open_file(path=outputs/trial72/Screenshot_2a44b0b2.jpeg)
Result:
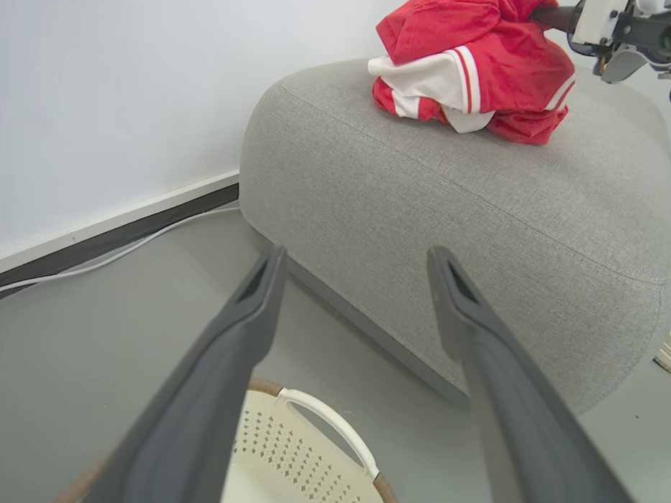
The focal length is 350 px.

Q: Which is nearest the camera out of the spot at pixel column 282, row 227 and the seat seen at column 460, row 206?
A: The seat seen at column 460, row 206
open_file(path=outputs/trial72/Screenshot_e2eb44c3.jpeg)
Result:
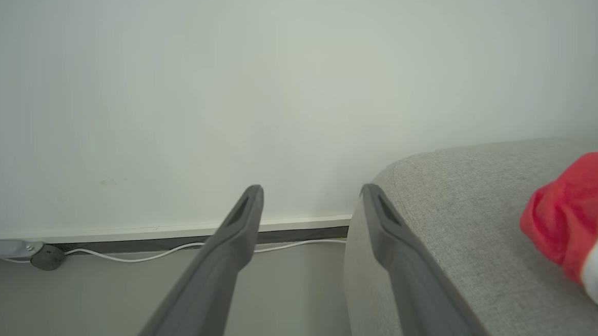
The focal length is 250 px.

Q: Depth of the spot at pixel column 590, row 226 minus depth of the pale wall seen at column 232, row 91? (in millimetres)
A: -265 millimeters
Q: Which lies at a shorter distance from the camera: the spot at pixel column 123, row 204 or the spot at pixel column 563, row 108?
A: The spot at pixel column 563, row 108
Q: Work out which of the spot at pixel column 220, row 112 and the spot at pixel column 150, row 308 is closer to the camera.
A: The spot at pixel column 220, row 112
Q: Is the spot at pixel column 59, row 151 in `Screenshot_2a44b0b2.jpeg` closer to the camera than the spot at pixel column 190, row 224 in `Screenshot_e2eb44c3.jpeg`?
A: Yep
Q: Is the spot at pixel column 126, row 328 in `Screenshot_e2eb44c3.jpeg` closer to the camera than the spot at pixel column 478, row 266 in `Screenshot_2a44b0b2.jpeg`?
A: Nope
